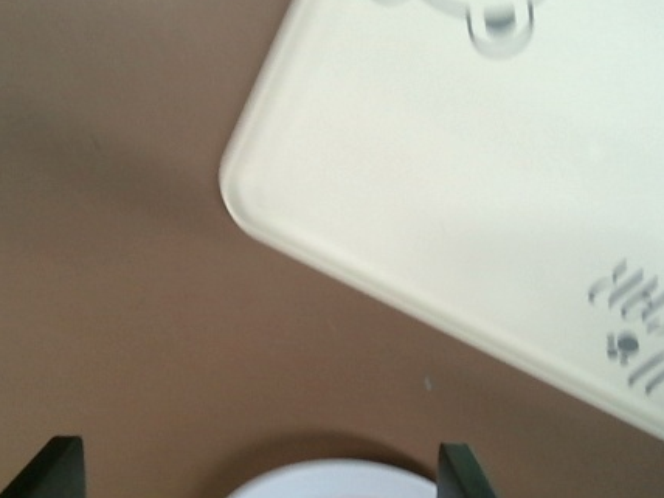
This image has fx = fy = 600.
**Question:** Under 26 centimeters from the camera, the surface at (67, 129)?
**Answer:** no

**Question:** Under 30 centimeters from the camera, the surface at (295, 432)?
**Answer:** no

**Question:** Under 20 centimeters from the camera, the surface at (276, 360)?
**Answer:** no

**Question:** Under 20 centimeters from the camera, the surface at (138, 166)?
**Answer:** no

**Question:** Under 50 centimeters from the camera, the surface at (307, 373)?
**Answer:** yes

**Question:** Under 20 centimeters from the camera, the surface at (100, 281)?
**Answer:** no

